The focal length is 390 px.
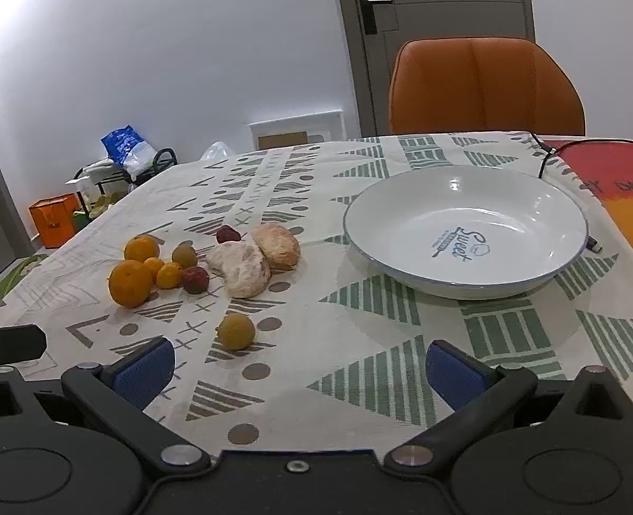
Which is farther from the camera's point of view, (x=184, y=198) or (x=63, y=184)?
(x=63, y=184)

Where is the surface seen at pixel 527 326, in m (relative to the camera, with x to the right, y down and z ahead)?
(0.142, 0.047, 0.236)

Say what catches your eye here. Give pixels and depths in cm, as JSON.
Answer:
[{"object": "white bowl", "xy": [467, 232], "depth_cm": 33.7}]

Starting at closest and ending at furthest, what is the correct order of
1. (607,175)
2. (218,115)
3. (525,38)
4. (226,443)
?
(226,443)
(607,175)
(525,38)
(218,115)

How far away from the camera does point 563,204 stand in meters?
0.292

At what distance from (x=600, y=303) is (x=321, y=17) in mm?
1700

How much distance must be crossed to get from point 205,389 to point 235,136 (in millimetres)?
1819

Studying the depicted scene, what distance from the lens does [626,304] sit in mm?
222

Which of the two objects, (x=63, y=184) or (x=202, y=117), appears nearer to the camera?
(x=202, y=117)

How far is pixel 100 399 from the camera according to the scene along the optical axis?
69 millimetres

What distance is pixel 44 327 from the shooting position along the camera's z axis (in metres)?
0.313

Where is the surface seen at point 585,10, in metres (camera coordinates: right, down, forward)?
(0.921, -0.813, 0.891)

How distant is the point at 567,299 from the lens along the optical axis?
0.803ft

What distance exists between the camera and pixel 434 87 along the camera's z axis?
77.4 cm

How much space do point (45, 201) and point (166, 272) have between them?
2.477 meters

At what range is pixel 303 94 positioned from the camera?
173.3cm

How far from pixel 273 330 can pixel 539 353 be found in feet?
0.597

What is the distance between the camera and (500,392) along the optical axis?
0.248ft
